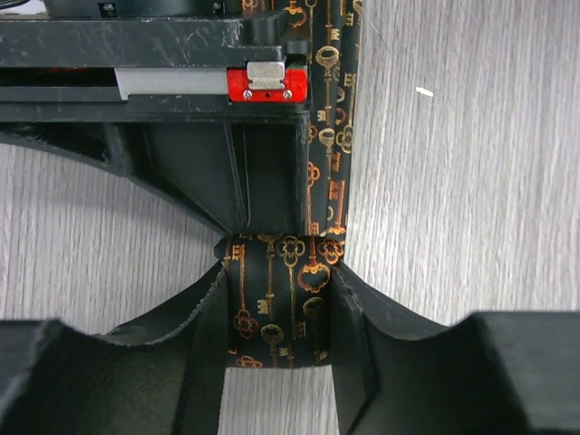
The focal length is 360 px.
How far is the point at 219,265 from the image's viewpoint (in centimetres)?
12.9

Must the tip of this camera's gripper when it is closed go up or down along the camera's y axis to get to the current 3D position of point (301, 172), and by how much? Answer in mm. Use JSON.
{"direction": "up", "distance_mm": 33}

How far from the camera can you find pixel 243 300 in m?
0.127

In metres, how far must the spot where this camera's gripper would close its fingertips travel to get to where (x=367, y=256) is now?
0.046

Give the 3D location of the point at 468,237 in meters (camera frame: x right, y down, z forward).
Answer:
(0.088, 0.009, 0.175)

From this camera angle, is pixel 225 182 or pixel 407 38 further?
pixel 407 38

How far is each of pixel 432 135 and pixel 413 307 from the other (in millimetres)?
85

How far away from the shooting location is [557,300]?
17.9cm

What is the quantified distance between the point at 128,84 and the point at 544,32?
200 mm

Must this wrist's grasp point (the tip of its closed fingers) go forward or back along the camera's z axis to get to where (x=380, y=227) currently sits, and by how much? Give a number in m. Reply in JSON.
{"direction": "forward", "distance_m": 0.022}

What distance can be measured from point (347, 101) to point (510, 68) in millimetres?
101

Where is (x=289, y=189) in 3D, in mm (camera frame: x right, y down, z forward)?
(0, -10, 125)

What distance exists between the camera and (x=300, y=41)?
0.092 m

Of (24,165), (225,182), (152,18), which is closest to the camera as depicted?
(152,18)

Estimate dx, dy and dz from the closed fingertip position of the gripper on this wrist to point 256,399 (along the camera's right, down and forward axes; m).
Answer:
(-0.013, 0.067, 0.017)

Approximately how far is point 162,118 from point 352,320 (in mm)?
73

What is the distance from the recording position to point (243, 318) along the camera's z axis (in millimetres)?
127

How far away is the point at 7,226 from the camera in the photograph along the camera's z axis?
158mm

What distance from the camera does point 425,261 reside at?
17.3 centimetres

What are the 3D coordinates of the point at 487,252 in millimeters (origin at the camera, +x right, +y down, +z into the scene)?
(98, 16, 176)

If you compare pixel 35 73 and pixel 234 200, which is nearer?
pixel 35 73

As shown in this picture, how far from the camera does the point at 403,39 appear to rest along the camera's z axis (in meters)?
0.172

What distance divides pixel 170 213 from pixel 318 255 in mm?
75

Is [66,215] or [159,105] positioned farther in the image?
[66,215]

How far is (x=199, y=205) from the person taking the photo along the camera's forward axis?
5.15 inches

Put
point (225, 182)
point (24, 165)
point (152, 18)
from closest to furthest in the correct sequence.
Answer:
point (152, 18) → point (225, 182) → point (24, 165)

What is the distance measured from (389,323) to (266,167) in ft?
0.217
